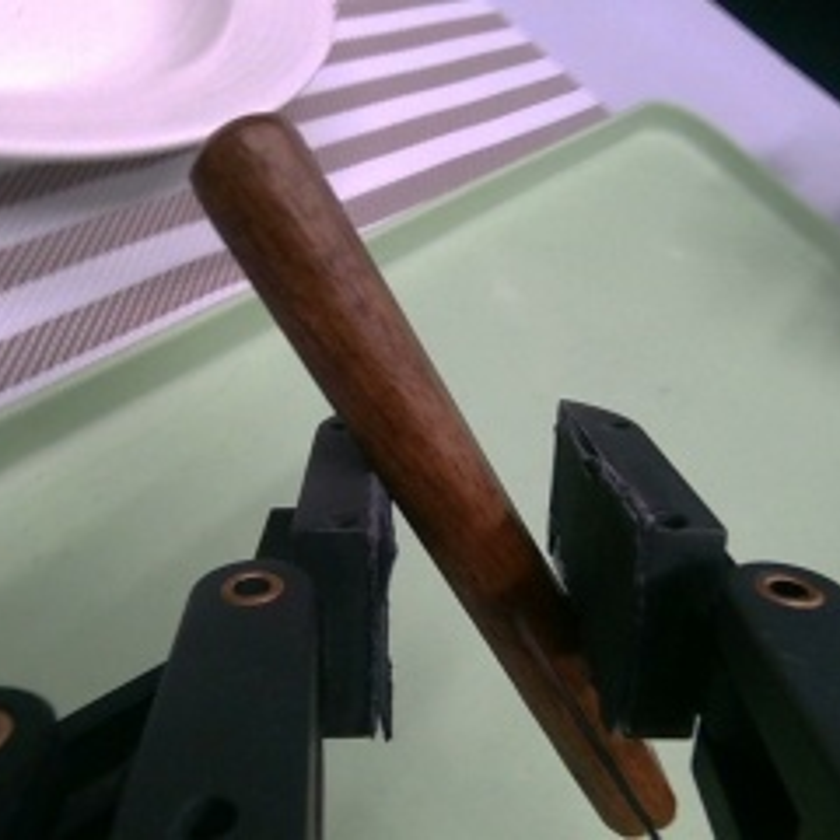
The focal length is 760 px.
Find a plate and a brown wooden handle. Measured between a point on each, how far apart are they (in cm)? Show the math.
Plate: at (113, 106), depth ≈ 18.0 cm
Brown wooden handle: at (260, 183), depth ≈ 7.5 cm
Offset in the image plane ≈ 7.6 cm
Depth offset = 18.0 − 7.5 = 10.5 cm
Straight-line distance = √(offset in the image plane² + depth offset²) = √(7.6² + 10.5²) = 13.0 cm
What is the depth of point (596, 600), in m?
0.086
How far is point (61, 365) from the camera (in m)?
0.167
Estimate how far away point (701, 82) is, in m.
0.417
